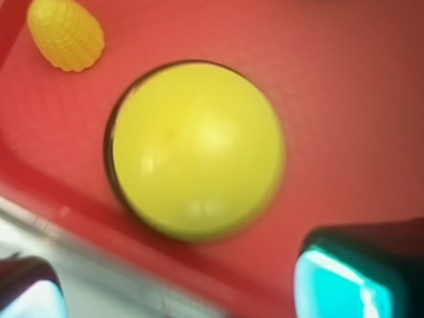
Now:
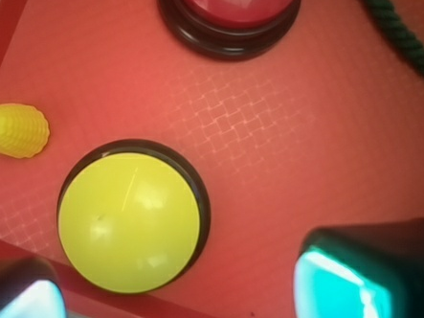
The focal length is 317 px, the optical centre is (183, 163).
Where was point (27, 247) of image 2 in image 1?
[63, 177]
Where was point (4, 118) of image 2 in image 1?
[64, 5]
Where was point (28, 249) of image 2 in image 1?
[63, 178]
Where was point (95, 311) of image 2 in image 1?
[138, 254]
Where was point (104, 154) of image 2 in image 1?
[175, 66]
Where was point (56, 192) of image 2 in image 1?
[104, 115]
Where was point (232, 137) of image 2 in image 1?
[307, 76]
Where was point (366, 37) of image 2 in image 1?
out of view
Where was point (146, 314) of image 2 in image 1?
[196, 264]
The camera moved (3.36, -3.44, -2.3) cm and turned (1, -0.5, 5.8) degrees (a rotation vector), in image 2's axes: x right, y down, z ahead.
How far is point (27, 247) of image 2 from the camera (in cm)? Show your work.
Match in image 1: (63, 177)
Lens distortion: too large to triangulate
Estimated depth: about 18.4 cm
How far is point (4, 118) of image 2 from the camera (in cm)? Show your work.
Match in image 1: (64, 5)
Lens distortion: too large to triangulate
Estimated depth: about 14.8 cm
